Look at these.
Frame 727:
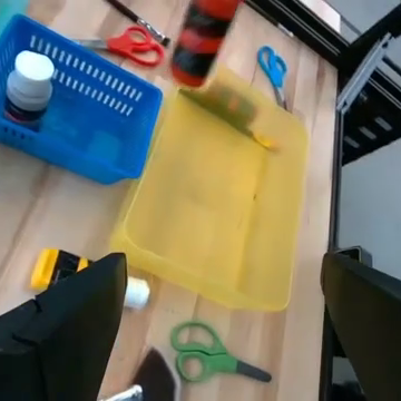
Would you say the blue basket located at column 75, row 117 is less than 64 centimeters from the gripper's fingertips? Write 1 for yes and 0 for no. 1
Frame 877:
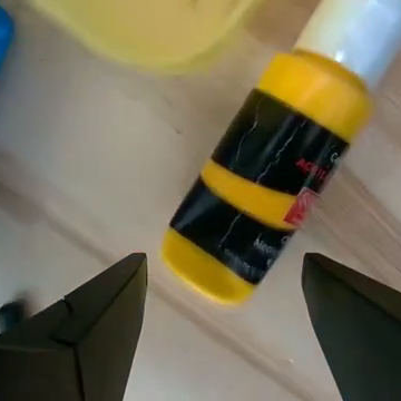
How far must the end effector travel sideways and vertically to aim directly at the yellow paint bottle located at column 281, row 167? Right by 1.5 centimeters; up by 3.0 centimeters.
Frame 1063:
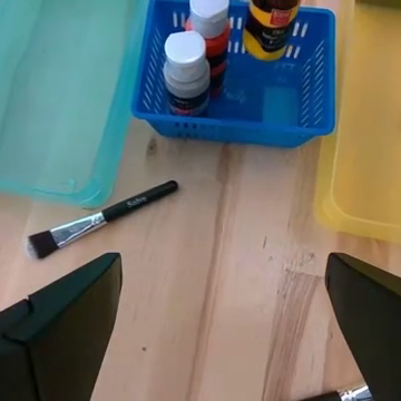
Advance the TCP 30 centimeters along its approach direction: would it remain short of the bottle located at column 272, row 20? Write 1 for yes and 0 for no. 0
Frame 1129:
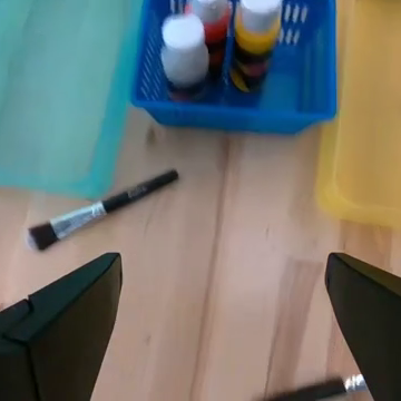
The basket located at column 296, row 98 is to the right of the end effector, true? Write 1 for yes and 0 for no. 1
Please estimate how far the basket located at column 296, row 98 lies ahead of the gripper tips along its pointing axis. 24.2 centimeters.
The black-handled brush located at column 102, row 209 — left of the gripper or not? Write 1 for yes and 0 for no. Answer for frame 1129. 1
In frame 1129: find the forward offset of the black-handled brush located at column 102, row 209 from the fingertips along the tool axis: 18.3 centimeters.
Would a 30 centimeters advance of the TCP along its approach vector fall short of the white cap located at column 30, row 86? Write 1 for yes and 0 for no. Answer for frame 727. 0
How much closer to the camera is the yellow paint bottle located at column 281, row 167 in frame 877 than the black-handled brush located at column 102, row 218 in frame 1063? 19.9 centimeters.
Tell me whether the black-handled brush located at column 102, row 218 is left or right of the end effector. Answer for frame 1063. Left.
